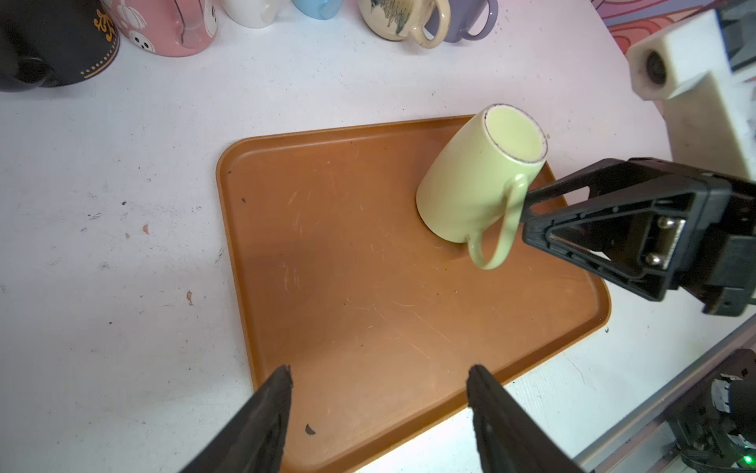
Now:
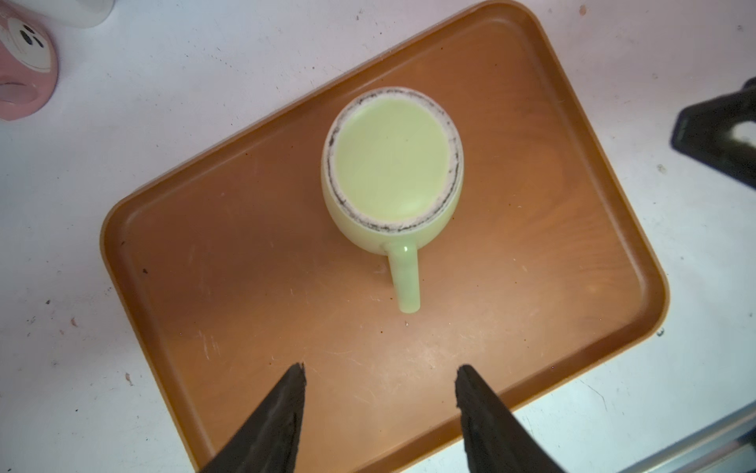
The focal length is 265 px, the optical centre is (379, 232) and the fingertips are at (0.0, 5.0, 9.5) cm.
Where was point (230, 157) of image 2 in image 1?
[339, 140]
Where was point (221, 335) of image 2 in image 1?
[304, 270]
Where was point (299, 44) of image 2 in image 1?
[396, 94]
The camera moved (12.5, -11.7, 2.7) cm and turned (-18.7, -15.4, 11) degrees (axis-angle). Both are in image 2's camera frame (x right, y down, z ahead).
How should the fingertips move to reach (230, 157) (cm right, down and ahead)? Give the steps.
Match in image 1: (339, 140)
Lens distortion: small
With the camera's turn undone = (339, 140) rotated by (18.7, 15.4, -11) degrees = (381, 33)
Disparity in x = 381 - 230 = 151 px
Pixels from centre = 381 - 379 = 2 px
Depth = (focal length * move right - pixels from centre * move ahead) / disparity = (265 * 12.5 - 2 * 2.7) / 151 = (3312.5 - 5.4) / 151 = 3307.1 / 151 = 21.9 cm
Right of the camera ≈ -12.4 cm
Down from the camera ≈ -5.8 cm
From the fingertips = (right, down, depth) - fingertips = (-12.4, -5.8, 21.9) - (0.0, 5.0, 9.5) = (-12.4, -10.8, 12.4) cm
Is that point where the fingertips would close? no
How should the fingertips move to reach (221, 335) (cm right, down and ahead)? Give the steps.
Match in image 1: (304, 270)
Lens distortion: small
With the camera's turn undone = (304, 270) rotated by (18.7, 15.4, -11) degrees = (377, 189)
Disparity in x = 377 - 221 = 156 px
Pixels from centre = 377 - 379 = -2 px
Depth = (focal length * move right - pixels from centre * move ahead) / disparity = (265 * 12.5 - (-2) * 2.7) / 156 = (3312.5 - (-5.4)) / 156 = 3317.9 / 156 = 21.3 cm
Right of the camera ≈ -12.7 cm
Down from the camera ≈ 7.8 cm
From the fingertips = (right, down, depth) - fingertips = (-12.7, 7.8, 21.3) - (0.0, 5.0, 9.5) = (-12.7, 2.8, 11.8) cm
Is that point where the fingertips would close? no
